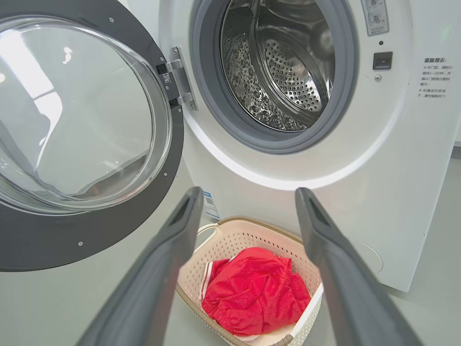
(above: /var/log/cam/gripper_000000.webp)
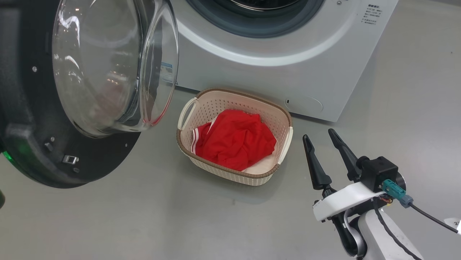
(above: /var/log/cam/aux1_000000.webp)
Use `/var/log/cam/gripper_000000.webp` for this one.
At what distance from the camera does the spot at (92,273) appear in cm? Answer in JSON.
{"answer_cm": 75.9}
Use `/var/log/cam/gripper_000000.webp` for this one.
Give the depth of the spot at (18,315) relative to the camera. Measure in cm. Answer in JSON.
{"answer_cm": 66.1}
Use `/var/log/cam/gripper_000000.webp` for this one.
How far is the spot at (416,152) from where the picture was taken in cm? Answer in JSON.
{"answer_cm": 32.2}
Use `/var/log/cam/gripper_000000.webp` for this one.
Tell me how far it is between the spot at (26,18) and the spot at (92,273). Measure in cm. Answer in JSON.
{"answer_cm": 72.7}
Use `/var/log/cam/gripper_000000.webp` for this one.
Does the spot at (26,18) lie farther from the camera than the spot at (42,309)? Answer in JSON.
{"answer": false}
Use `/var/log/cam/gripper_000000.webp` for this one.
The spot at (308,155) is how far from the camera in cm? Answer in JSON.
{"answer_cm": 45.6}
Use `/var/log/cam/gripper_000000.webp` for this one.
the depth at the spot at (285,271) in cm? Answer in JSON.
{"answer_cm": 48.9}
